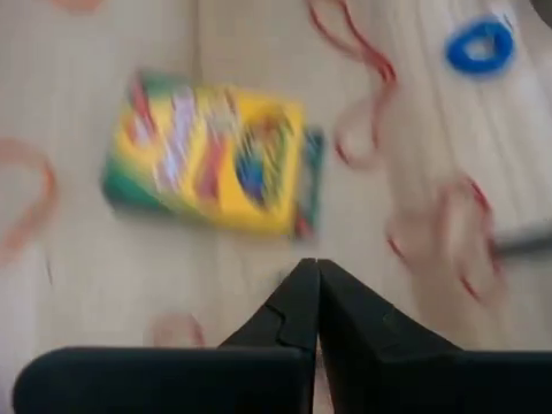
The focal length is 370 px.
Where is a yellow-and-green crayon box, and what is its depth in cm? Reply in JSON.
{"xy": [204, 162], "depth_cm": 19.3}
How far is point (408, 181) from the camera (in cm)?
24.2
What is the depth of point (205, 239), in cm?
21.0
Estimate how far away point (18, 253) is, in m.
0.192
